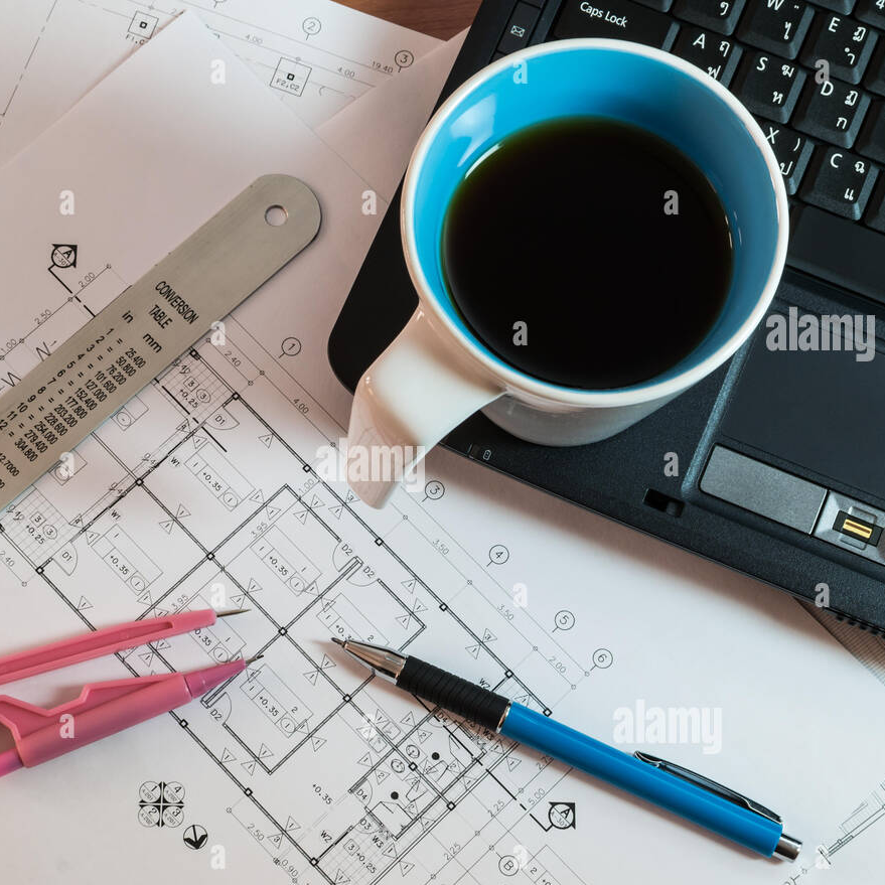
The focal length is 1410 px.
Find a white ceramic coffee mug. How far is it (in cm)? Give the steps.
Position in the image: (441, 334)
Endpoints: (355, 487), (709, 79)
Apparent size = √((709 - 355)² + (487 - 79)²) = 540 px
Physical size ≈ 11.8 cm
Distance = focal length · physical size / apparent size = 1410 · 11.8 / 540 = 30.8 cm
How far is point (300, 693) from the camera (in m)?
0.391
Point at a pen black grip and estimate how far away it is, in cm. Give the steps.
Position in the image: (452, 693)
Endpoints: (402, 671), (501, 715)
Apparent size = √((501 - 402)² + (715 - 671)²) = 108 px
Physical size ≈ 3.0 cm
Distance = focal length · physical size / apparent size = 1410 · 3.0 / 108 = 39.2 cm
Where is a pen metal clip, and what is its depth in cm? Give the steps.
Position in the image: (709, 785)
Endpoints: (635, 751), (783, 820)
Apparent size = √((783 - 635)² + (820 - 751)²) = 163 px
Physical size ≈ 4.5 cm
Distance = focal length · physical size / apparent size = 1410 · 4.5 / 163 = 38.9 cm
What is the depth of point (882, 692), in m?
0.391
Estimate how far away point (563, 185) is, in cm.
32.6
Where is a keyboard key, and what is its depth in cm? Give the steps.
Position in the image: (840, 182)
Endpoints: (803, 179), (873, 184)
Apparent size = √((873 - 803)² + (184 - 179)²) = 70 px
Physical size ≈ 1.8 cm
Distance = focal length · physical size / apparent size = 1410 · 1.8 / 70 = 36.3 cm
